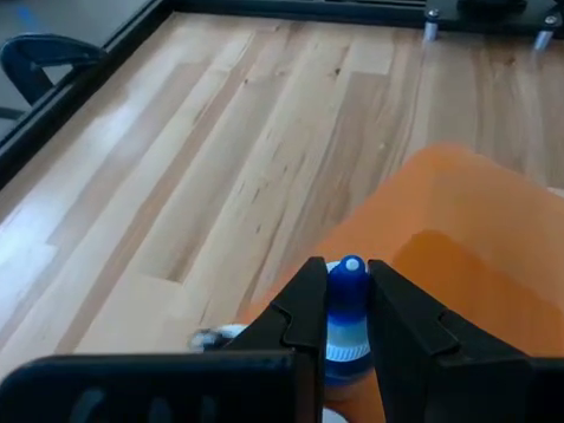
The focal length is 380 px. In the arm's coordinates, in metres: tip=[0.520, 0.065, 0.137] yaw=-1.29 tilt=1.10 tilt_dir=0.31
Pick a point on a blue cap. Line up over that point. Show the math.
Blue cap: pixel (350, 281)
Where the gripper would land: (354, 404)
Gap right in the picture ~ -0.002 m
Gap up in the picture ~ -0.006 m (as if seen from straight overhead; perspective puts the point's pixel above the landing spot)
Picture right, in the arm's axes = (cos(yaw), sin(yaw)) = (cos(-1.29), sin(-1.29)) = (0.277, -0.961)
Picture up, in the arm's axes = (-sin(yaw), cos(yaw)) = (0.961, 0.277)
Move = gap right * picture right + gap up * picture up = -0.002 * (0.277, -0.961) + (-0.006) * (0.961, 0.277) = (-0.006, 0.000) m
New position = tip + move = (0.520, 0.065) + (-0.006, 0.000) = (0.514, 0.065) m
Distance to move = sqrt((-0.006)**2 + 0.000**2) = 0.006 m
Lined up before the move (within 0.02 m)? 0.006 < 0.02, so yes
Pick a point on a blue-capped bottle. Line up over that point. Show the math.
Blue-capped bottle: pixel (345, 307)
Where the gripper would land: (354, 404)
Gap right in the picture ~ -0.003 m
Gap up in the picture ~ -0.010 m (as if seen from straight overhead; perspective puts the point's pixel above the landing spot)
Picture right, in the arm's axes = (cos(yaw), sin(yaw)) = (cos(-1.29), sin(-1.29)) = (0.277, -0.961)
Picture up, in the arm's axes = (-sin(yaw), cos(yaw)) = (0.961, 0.277)
Move = gap right * picture right + gap up * picture up = -0.003 * (0.277, -0.961) + (-0.010) * (0.961, 0.277) = (-0.010, 0.000) m
New position = tip + move = (0.520, 0.065) + (-0.010, 0.000) = (0.510, 0.065) m
Distance to move = sqrt((-0.010)**2 + 0.000**2) = 0.010 m
Lined up before the move (within 0.02 m)? 0.010 < 0.02, so yes
